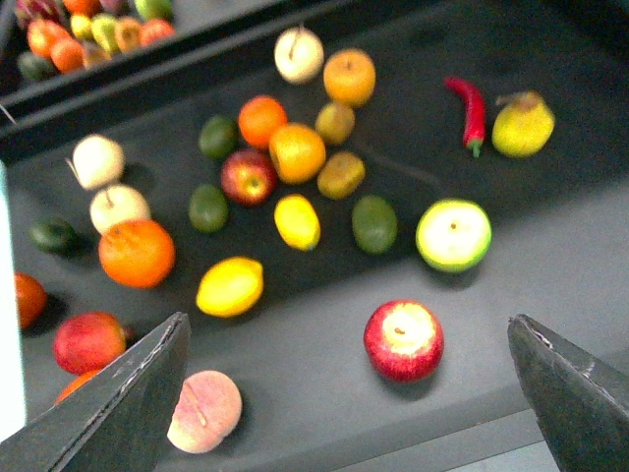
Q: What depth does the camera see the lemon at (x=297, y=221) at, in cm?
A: around 54.4 cm
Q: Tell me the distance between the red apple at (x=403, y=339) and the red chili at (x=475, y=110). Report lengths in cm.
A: around 40.5 cm
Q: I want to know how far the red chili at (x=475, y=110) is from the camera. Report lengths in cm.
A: around 61.4 cm
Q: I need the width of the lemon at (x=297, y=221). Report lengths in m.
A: around 0.060 m
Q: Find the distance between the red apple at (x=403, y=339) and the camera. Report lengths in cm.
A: around 40.8 cm
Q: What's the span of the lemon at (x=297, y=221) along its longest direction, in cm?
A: around 8.8 cm
